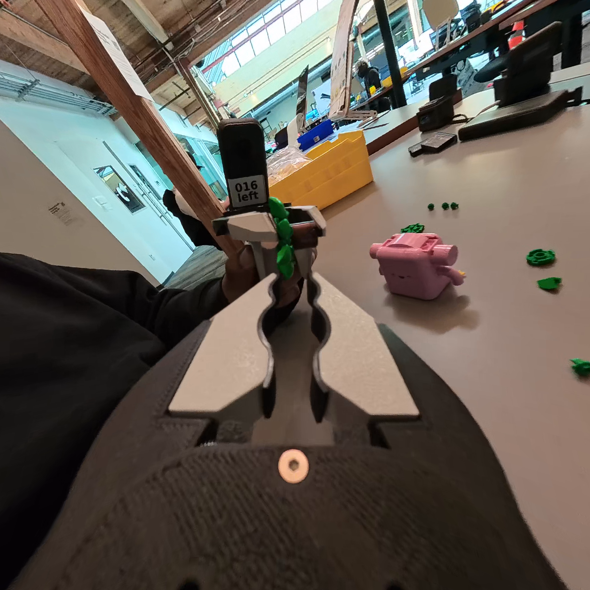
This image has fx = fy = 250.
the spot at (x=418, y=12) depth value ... 4.5 m
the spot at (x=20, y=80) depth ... 3.0 m
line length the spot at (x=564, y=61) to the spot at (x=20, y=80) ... 5.4 m
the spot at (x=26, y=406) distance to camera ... 0.2 m
